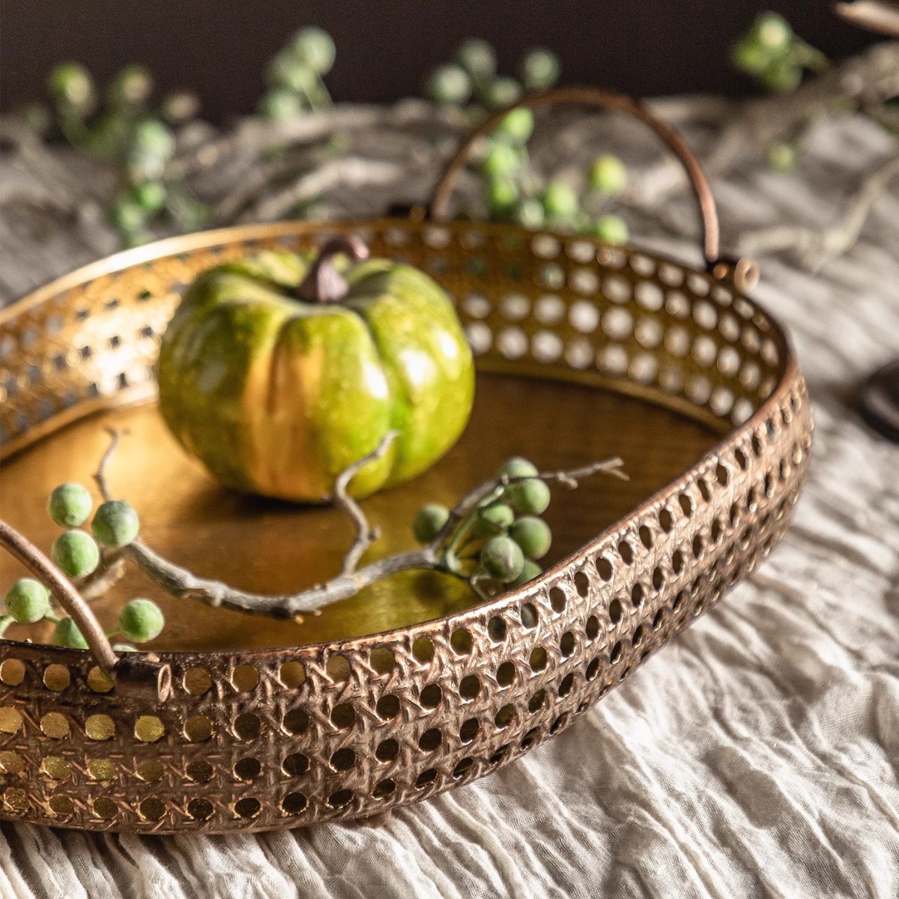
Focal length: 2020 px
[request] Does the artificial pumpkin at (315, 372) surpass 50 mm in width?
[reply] yes
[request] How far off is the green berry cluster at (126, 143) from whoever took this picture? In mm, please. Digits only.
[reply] 855
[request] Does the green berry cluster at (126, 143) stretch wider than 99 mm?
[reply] no
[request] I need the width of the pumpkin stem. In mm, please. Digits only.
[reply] 13
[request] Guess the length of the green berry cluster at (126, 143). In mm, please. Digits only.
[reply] 84
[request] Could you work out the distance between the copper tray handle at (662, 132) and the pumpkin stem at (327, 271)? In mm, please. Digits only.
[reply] 128
